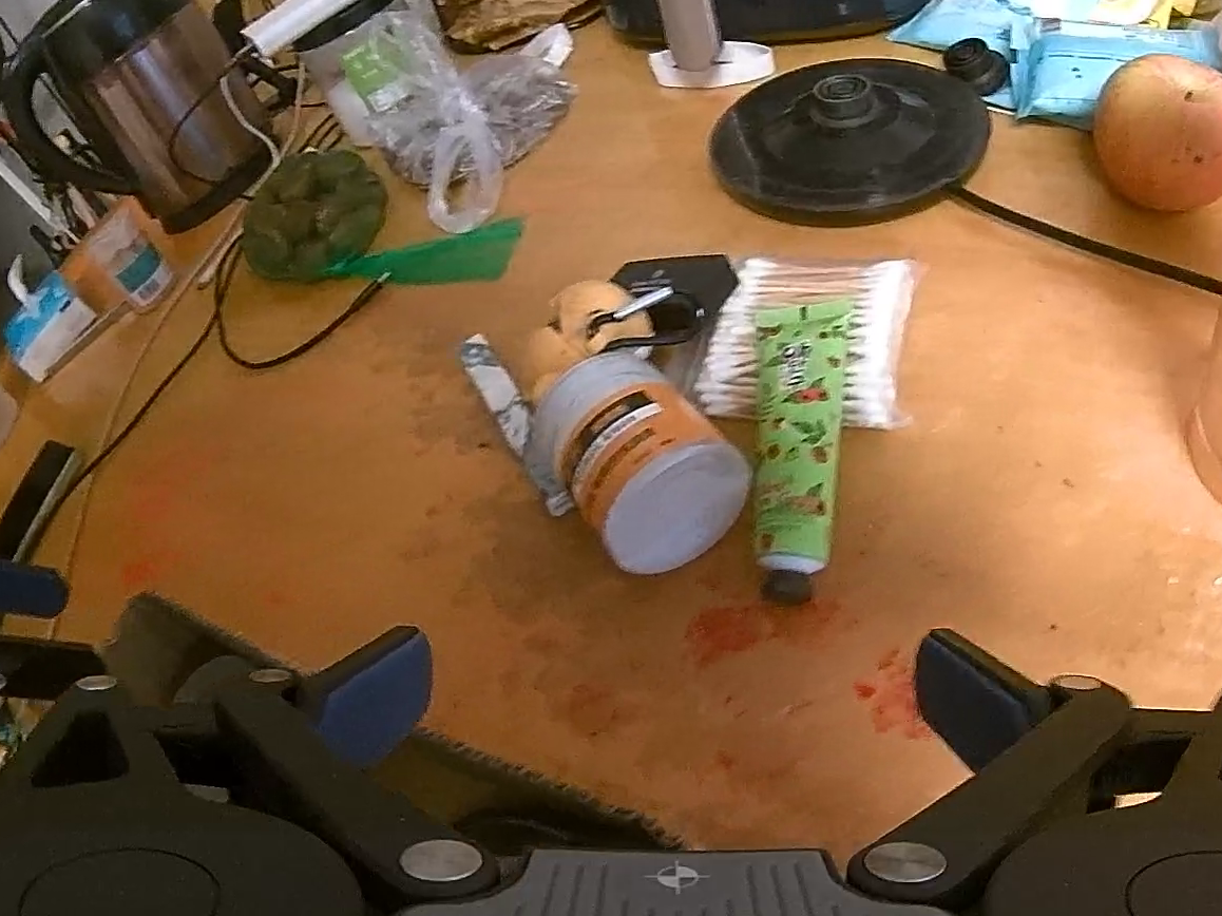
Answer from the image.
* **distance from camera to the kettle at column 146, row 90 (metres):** 0.43
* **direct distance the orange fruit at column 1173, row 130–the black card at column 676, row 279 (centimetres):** 22
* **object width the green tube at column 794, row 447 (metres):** 0.03
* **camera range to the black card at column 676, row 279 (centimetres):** 32
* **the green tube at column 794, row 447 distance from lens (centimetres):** 25
